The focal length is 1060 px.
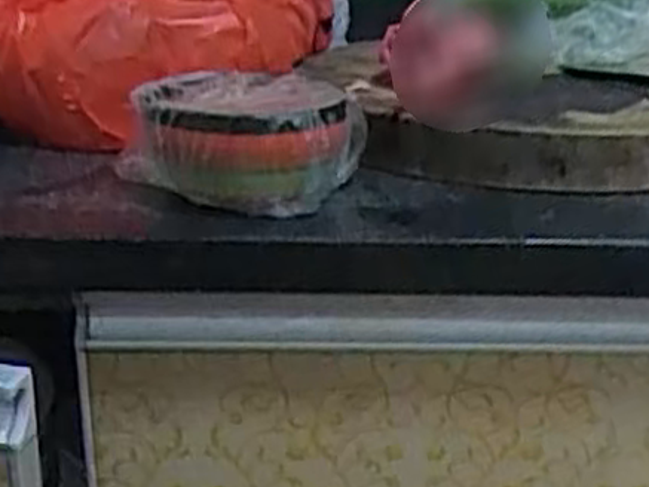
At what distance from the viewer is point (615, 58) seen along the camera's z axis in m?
0.811

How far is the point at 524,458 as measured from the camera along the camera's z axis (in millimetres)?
635

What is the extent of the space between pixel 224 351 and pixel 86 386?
3.27 inches

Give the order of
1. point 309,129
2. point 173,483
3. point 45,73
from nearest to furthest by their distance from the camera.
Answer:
1. point 309,129
2. point 173,483
3. point 45,73

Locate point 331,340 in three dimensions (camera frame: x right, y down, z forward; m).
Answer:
(0.005, 0.057, 0.612)

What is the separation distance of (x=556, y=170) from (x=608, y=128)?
3.9 cm

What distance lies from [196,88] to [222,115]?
0.063 metres

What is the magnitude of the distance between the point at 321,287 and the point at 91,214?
0.139 m

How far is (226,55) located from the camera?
28.76 inches

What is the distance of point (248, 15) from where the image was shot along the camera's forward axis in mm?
741

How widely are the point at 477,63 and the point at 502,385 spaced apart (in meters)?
0.283

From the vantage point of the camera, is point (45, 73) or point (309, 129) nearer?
point (309, 129)

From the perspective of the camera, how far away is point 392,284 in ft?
1.931

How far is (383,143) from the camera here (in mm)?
655

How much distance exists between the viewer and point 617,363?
2.016 ft

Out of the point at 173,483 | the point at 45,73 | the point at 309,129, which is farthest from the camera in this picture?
the point at 45,73

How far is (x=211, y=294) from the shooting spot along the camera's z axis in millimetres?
611

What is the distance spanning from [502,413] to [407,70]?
11.04 inches

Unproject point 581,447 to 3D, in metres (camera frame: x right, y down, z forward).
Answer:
(0.157, 0.124, 0.633)

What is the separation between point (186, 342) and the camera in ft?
2.018

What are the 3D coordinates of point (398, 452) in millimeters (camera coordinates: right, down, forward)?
(45, 126, 634)
